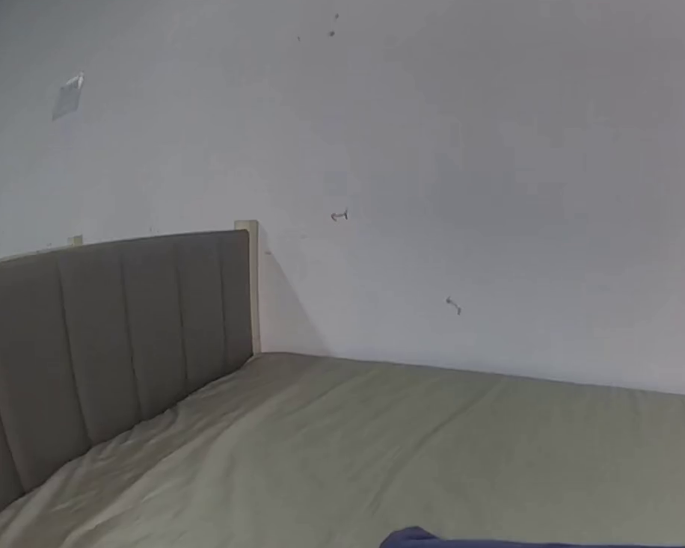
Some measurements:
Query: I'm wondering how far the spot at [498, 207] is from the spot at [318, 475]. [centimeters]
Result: They're about 77.6 centimeters apart.
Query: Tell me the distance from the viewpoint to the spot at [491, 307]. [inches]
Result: Estimated at 41.4 inches.
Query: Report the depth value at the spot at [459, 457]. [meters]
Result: Roughly 0.614 meters from the viewpoint.
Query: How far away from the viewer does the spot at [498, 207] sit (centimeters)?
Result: I'd estimate 103.0 centimeters.
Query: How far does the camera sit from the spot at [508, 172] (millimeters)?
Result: That's 1014 millimeters.
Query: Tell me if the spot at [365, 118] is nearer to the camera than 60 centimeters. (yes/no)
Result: No.
